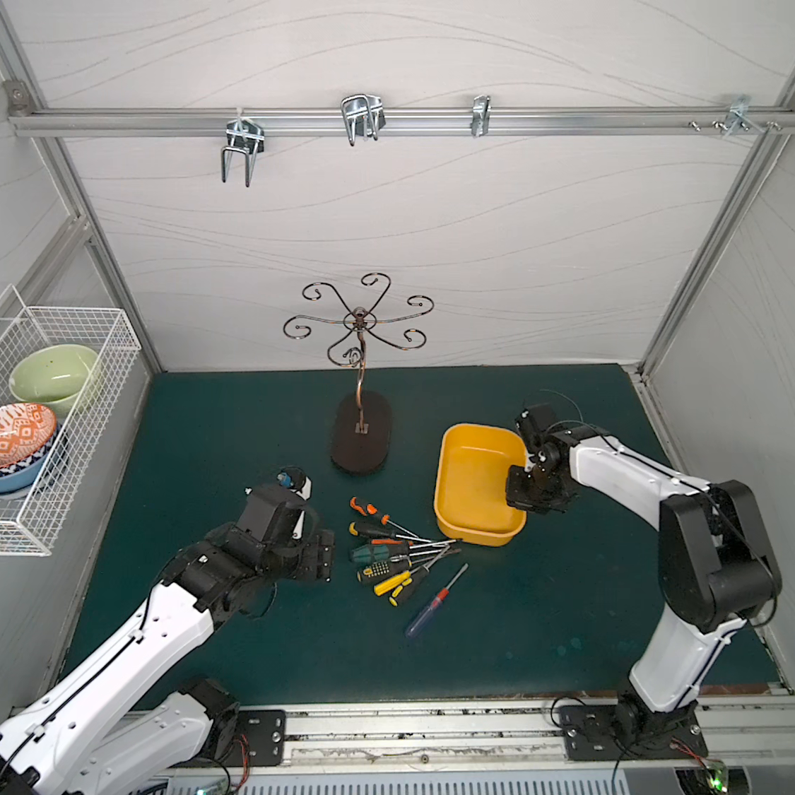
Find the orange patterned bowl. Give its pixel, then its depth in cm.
(15, 432), 65.7 cm
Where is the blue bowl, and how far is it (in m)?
(20, 476), 0.583 m
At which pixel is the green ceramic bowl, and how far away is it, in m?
(55, 375), 0.750 m
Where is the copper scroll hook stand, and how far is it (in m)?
(348, 350), 0.798 m
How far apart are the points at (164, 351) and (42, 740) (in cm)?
93.9
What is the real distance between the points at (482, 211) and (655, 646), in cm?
76.2
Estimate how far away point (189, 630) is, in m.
0.50
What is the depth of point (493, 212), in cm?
97.0
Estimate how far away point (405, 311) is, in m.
0.87
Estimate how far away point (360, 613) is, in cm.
87.6
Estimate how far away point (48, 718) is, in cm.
42.1
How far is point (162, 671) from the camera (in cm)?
49.9
